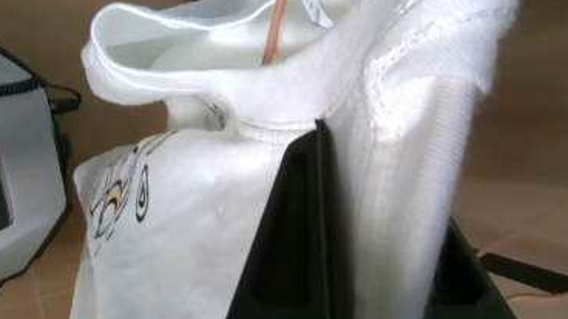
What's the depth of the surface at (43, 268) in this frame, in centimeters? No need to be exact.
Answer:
115 centimeters, roughly.
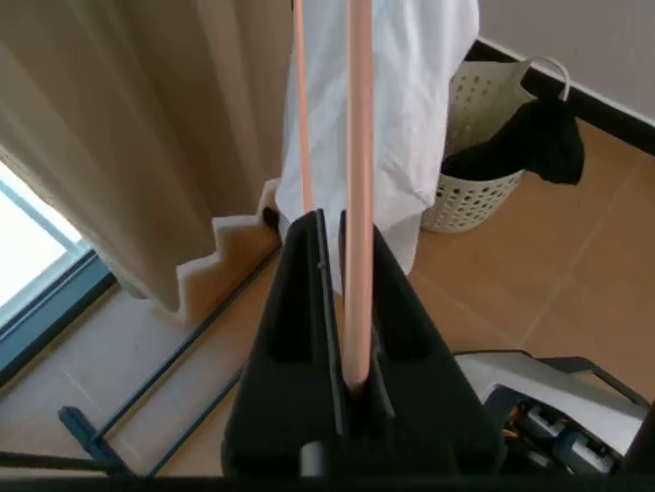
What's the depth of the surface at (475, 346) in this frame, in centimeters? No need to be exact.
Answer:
118 centimeters, roughly.
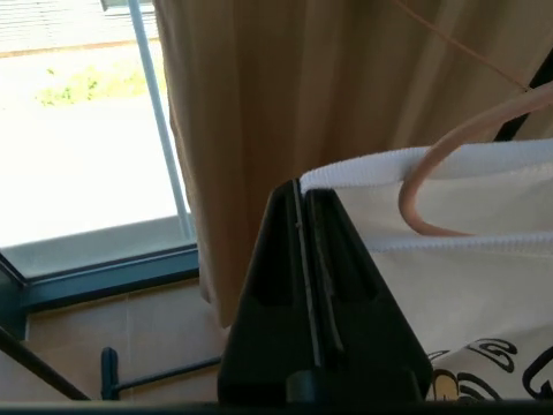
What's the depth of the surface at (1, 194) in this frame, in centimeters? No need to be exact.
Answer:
106 centimeters, roughly.
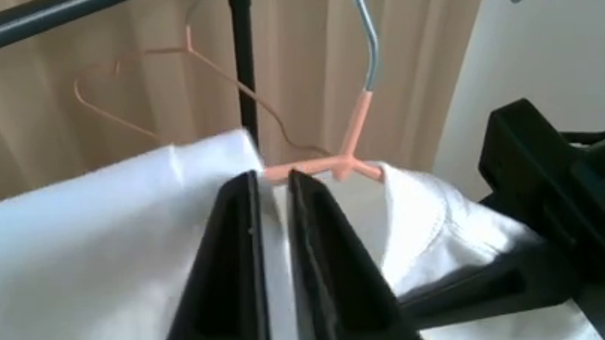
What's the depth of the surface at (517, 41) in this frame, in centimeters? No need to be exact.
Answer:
99 centimeters, roughly.
